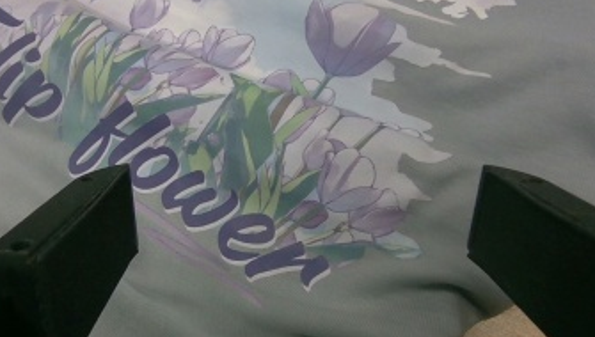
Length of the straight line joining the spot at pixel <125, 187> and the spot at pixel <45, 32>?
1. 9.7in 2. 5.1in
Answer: 2
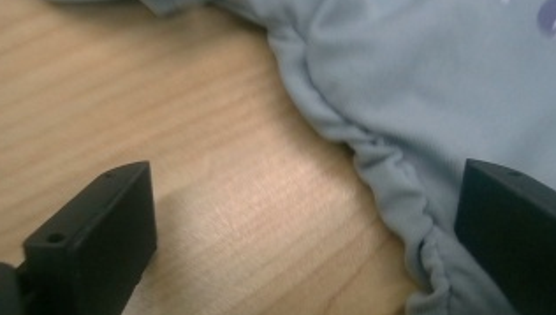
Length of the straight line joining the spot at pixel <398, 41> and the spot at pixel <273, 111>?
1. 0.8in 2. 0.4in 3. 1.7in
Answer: 3
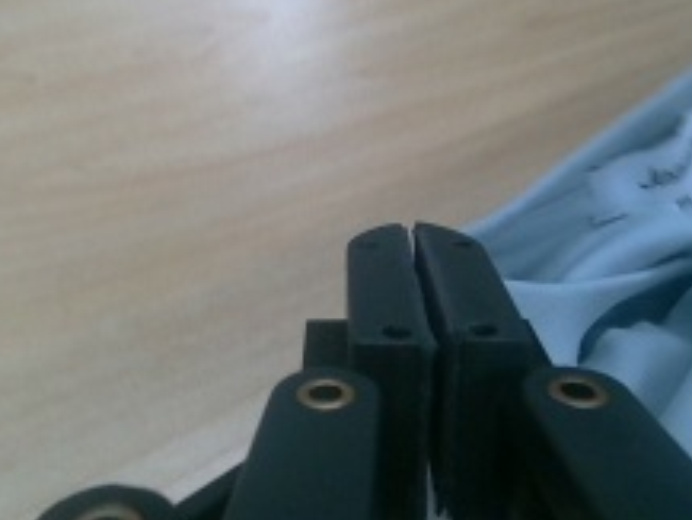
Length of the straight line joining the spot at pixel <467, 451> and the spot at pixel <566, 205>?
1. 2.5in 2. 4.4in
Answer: 2
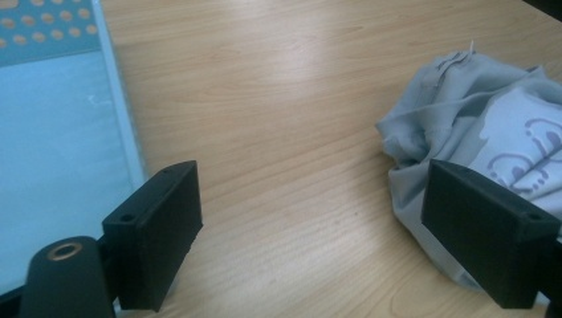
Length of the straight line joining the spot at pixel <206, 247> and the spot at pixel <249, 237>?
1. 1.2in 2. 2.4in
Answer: 1
